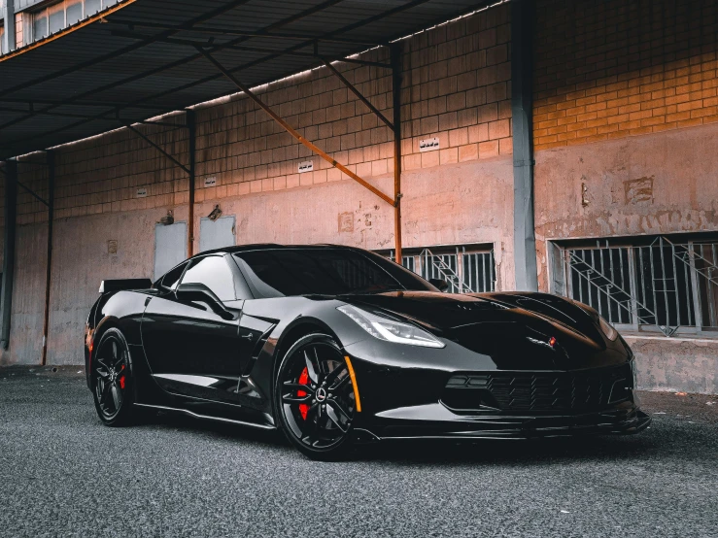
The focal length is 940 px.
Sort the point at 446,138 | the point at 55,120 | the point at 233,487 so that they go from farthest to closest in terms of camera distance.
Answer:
the point at 55,120 > the point at 446,138 > the point at 233,487

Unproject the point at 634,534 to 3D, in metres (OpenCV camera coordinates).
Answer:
(1.02, 0.98, 3.47)

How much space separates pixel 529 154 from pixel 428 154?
185cm

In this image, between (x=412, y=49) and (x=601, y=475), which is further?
(x=412, y=49)

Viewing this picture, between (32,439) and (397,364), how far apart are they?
306 centimetres

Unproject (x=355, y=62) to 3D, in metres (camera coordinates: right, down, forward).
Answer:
(-0.05, -2.81, 12.78)

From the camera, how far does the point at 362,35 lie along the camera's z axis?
1270 cm

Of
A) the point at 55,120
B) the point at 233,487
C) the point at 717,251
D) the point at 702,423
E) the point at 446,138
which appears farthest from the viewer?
the point at 55,120

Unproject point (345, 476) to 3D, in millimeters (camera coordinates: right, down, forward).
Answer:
(-69, 1053, 4762)

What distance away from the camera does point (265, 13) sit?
11.2 metres

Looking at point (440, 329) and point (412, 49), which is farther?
point (412, 49)

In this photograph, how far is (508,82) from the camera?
1159cm

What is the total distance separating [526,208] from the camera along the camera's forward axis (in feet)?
37.2

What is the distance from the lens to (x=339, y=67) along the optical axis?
558 inches

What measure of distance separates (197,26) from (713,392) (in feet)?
24.0

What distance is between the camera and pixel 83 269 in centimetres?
2045

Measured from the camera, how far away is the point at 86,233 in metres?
20.4

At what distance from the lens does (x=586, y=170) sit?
1075 cm

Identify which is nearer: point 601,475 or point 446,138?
point 601,475

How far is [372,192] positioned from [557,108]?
3.45m

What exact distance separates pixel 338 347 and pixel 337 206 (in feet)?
30.5

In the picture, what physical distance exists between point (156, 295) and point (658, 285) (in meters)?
5.75

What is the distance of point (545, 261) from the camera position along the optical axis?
440 inches
